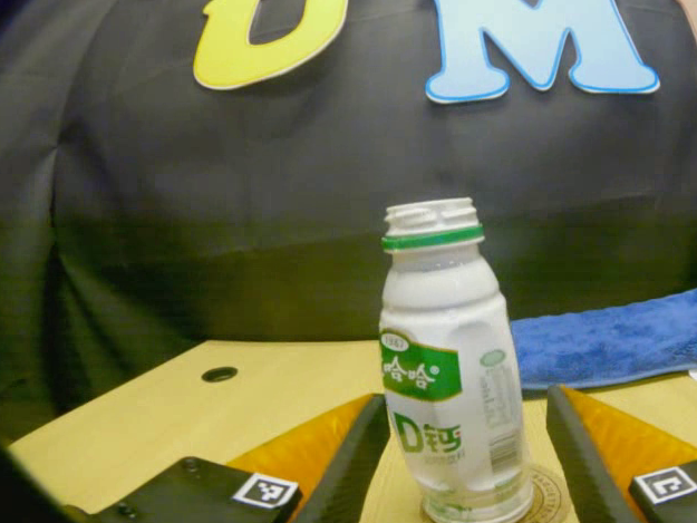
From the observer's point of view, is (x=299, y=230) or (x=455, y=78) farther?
(x=299, y=230)

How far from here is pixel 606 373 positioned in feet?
0.84

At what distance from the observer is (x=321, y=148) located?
0.50m

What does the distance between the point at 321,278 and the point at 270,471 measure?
17.47 inches

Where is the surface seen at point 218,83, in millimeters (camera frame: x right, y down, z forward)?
(-269, -351, 553)

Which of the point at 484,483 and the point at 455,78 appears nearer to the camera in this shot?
the point at 484,483

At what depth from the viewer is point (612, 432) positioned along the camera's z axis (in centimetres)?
8.1

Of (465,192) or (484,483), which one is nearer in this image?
(484,483)

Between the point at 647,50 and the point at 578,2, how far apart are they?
5.80 inches

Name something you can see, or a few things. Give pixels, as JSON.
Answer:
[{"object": "uncapped white water bottle", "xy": [454, 369]}, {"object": "round coaster", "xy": [542, 515]}]

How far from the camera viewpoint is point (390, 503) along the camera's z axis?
196mm

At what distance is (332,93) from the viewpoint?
48.5 centimetres

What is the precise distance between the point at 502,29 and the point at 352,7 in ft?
0.83

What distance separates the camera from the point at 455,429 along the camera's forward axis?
0.11 metres

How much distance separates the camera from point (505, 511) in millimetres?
117

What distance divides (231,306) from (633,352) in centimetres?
59.1

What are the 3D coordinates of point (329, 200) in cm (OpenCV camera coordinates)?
(-3.0, -9.8, 50.8)

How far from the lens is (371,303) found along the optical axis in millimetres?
517
